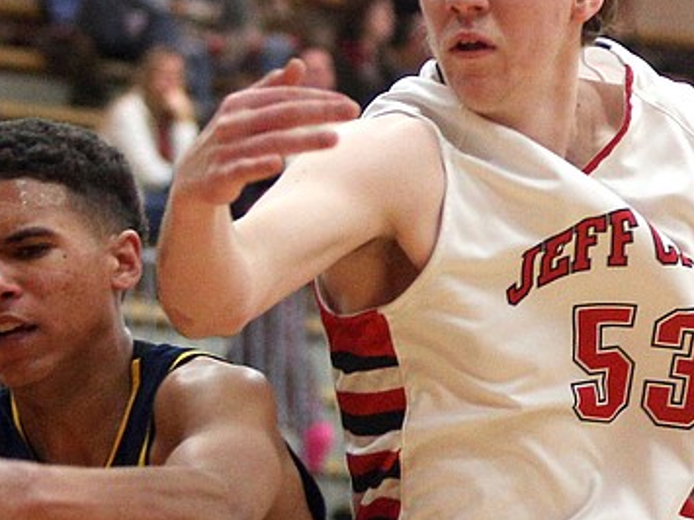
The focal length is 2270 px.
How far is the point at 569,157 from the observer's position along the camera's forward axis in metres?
3.94

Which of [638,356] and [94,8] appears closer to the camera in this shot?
[638,356]

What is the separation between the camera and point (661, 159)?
4006 mm

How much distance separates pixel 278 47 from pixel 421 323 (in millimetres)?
10529

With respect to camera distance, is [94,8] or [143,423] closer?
[143,423]

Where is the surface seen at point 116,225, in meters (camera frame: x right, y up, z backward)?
(-0.41, 0.06, -4.05)

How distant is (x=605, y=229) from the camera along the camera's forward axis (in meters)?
3.81

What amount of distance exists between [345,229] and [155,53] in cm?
859

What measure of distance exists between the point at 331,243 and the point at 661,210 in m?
0.67

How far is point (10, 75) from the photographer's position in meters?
14.1

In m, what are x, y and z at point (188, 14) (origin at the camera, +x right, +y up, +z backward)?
(-1.02, 1.59, -14.70)

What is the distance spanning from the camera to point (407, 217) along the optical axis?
3.72 meters

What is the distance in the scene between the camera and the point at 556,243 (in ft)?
12.4

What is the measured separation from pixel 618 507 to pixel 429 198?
598 millimetres

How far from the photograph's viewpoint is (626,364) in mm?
3807

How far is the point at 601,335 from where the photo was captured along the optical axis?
3789 millimetres

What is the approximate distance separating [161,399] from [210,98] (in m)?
10.0

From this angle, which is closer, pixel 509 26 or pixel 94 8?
pixel 509 26

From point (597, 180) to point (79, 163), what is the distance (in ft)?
2.99

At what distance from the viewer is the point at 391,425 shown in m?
3.82

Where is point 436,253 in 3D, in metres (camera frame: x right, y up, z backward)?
(0.15, 0.01, -3.72)
